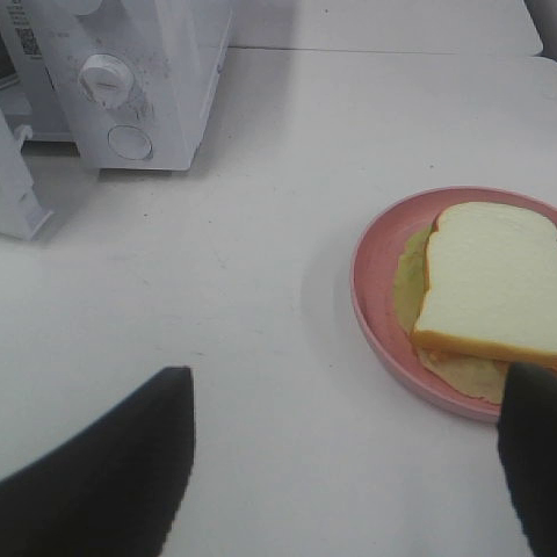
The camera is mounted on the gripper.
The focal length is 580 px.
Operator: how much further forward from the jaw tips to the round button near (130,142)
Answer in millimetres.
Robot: 400
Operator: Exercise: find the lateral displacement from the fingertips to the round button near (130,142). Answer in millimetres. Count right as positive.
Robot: -177
